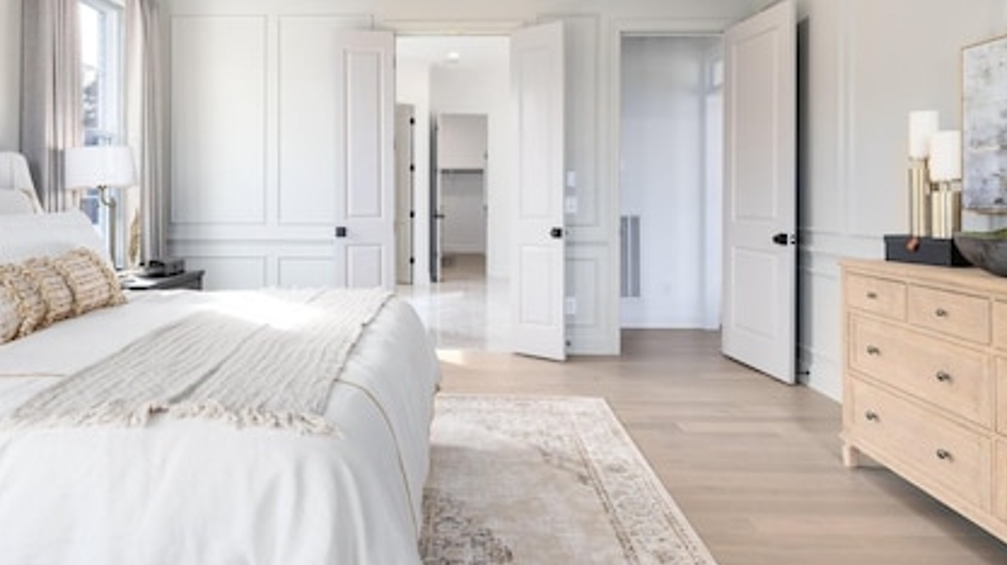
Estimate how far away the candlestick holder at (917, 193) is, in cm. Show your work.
Opposite edges: (918, 158), (918, 238)
True size ≈ 33.7 cm
Size in the image = 238 − 158 = 80 px
Focal length ≈ 630 px
Depth = focal length × true size ÷ size in the image = 630 × 33.7 ÷ 80 = 265.4 cm
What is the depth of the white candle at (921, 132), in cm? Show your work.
Opposite edges: (923, 110), (922, 159)
True size ≈ 20.6 cm
Size in the image = √((923 − 922)² + (159 − 110)²) = 49 px
Depth = focal length × true size ÷ size in the image = 630 × 20.6 ÷ 49 = 264.9 cm
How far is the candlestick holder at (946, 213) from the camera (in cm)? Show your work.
Opposite edges: (946, 182), (945, 238)
True size ≈ 22.9 cm
Size in the image = √((946 − 945)² + (238 − 182)²) = 56 px
Depth = focal length × true size ÷ size in the image = 630 × 22.9 ÷ 56 = 257.6 cm
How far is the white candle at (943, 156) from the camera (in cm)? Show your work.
Opposite edges: (944, 130), (945, 182)
True size ≈ 21.1 cm
Size in the image = √((945 − 944)² + (182 − 130)²) = 52 px
Depth = focal length × true size ÷ size in the image = 630 × 21.1 ÷ 52 = 255.6 cm
